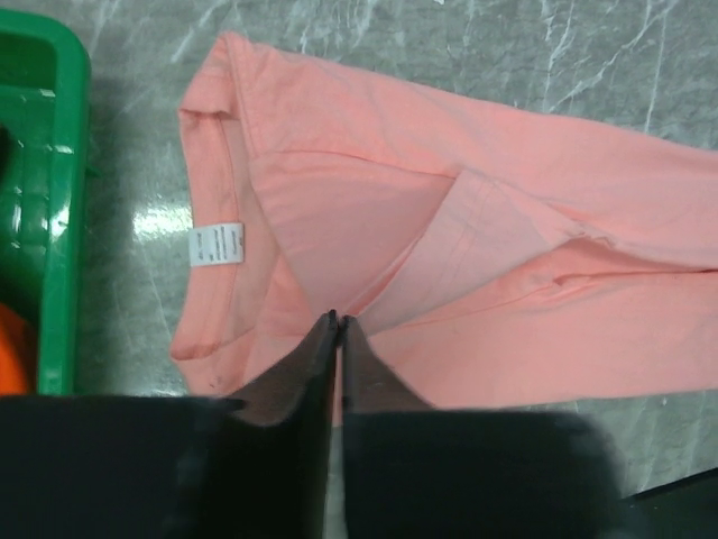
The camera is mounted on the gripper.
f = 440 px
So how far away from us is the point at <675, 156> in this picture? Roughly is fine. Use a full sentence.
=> The point at <675, 156> sits 38 centimeters from the camera.
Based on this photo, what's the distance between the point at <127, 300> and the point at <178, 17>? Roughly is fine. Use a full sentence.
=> Between the point at <127, 300> and the point at <178, 17>, the distance is 18 centimeters.
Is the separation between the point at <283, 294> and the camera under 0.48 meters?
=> yes
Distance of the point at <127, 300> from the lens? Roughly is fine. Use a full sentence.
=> The estimated depth of the point at <127, 300> from the camera is 27 centimeters.
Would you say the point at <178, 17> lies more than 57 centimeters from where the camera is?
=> no
